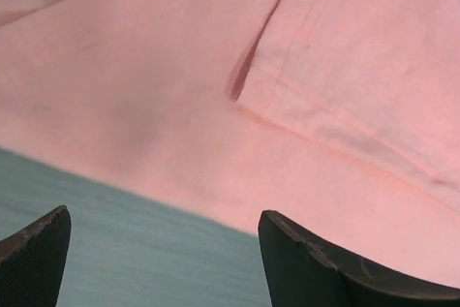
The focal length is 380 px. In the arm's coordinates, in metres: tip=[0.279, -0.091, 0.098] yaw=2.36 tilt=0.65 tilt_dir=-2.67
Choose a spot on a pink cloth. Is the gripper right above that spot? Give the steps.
Pink cloth: pixel (226, 78)
Going straight down, the gripper lands at: (136, 167)
Offset right in the picture ~ 0.053 m
Offset up in the picture ~ 0.051 m
Picture right, in the arm's axes = (cos(yaw), sin(yaw)) = (cos(2.36), sin(2.36)) = (-0.710, 0.704)
Picture up, in the arm's axes = (-sin(yaw), cos(yaw)) = (-0.704, -0.710)
Move = offset right * picture right + offset up * picture up = 0.053 * (-0.710, 0.704) + 0.051 * (-0.704, -0.710) = (-0.074, 0.001) m
New position = tip + move = (0.279, -0.091) + (-0.074, 0.001) = (0.205, -0.090) m
Distance to move = sqrt((-0.074)**2 + 0.001**2) = 0.074 m
Lined up (within 0.02 m)? 0.074 >= 0.02, so no
